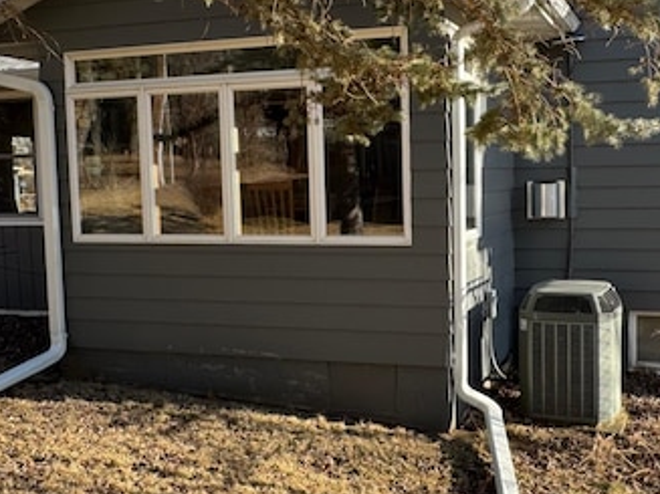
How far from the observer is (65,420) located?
5088mm

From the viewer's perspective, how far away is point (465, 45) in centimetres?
466

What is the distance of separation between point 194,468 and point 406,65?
240cm

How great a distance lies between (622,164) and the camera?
5857mm

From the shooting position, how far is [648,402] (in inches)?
217

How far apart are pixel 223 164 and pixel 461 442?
93.5 inches

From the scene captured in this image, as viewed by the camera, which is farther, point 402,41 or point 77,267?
point 77,267

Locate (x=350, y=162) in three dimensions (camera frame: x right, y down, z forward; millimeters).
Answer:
(135, -539, 5028)

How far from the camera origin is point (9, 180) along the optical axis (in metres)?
8.73

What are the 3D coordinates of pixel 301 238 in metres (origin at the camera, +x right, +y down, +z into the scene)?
(-0.17, -0.05, 5.16)

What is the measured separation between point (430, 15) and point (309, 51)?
0.64m

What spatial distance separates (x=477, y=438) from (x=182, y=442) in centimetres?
175

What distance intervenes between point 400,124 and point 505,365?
2347 millimetres

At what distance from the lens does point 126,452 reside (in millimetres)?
4556

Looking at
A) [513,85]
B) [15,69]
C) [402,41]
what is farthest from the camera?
[15,69]

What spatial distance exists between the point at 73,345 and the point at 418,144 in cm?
296

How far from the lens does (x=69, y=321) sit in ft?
19.4

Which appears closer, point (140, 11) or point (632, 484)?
point (632, 484)

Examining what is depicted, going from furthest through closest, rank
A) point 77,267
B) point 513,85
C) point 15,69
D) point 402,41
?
point 15,69 → point 77,267 → point 402,41 → point 513,85

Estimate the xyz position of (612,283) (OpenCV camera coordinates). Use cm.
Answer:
(220, 28, 596)

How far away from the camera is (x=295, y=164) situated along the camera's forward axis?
5.15 metres

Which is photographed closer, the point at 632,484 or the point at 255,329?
the point at 632,484

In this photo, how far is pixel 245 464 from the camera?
4366mm
